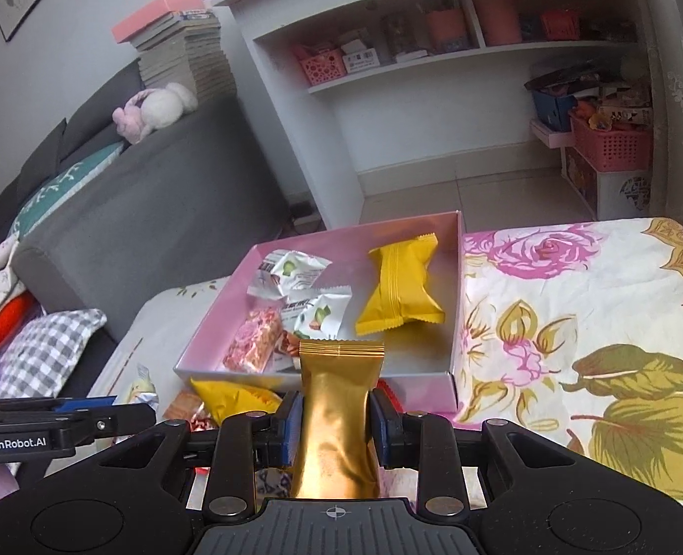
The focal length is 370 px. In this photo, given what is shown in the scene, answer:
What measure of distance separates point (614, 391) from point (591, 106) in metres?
0.788

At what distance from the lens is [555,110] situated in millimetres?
813

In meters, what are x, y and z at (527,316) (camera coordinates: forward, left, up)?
(0.283, -0.157, -0.030)

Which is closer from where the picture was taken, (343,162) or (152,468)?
(152,468)

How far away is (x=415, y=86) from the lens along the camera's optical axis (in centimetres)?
103.2

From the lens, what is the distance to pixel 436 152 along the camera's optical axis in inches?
45.90

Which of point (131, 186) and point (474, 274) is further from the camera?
point (131, 186)

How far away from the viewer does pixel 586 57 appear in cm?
75.6

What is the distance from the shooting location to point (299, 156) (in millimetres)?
823

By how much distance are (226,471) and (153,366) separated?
1.338ft

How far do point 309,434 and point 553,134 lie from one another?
103.7 cm

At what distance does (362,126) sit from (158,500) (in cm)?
122.4

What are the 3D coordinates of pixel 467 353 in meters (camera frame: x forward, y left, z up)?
(0.277, -0.100, -0.059)

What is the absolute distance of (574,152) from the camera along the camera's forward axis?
86.6cm

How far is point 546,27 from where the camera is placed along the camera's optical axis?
690 mm

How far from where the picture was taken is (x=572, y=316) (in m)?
0.263

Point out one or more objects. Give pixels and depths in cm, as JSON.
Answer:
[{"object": "gold foil packet", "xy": [337, 428], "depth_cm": 11.8}, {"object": "floral cloth", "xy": [584, 314], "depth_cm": 26.0}, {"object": "yellow pack", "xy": [237, 398], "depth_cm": 23.4}]

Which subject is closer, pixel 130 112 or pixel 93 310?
pixel 93 310
